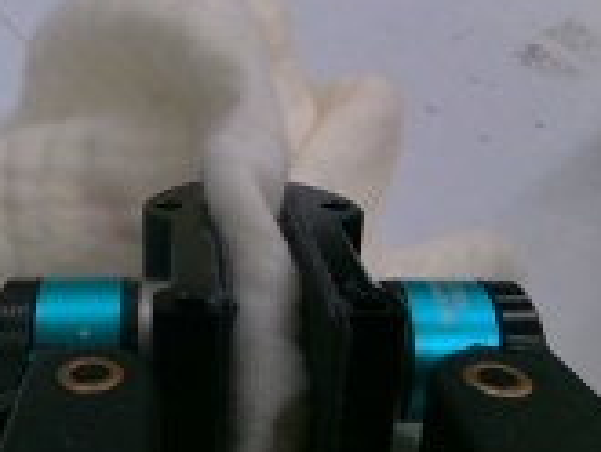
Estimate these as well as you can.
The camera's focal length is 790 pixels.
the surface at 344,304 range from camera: 8.1 centimeters
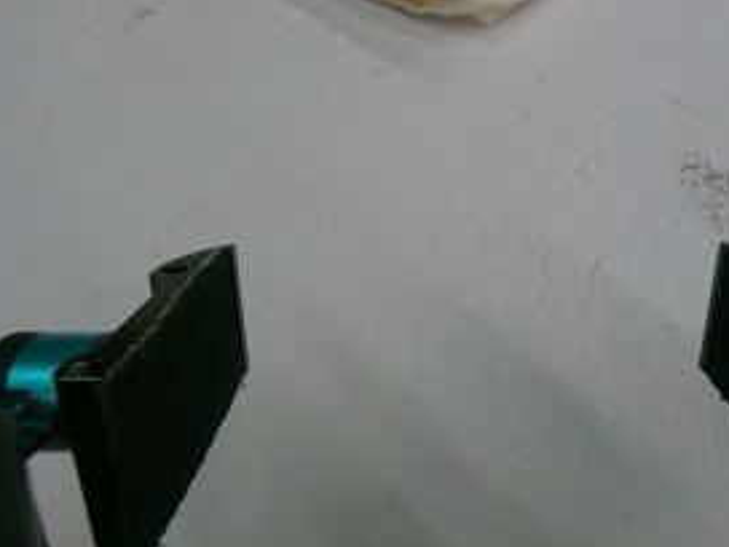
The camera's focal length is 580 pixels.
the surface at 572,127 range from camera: 17.6 centimeters
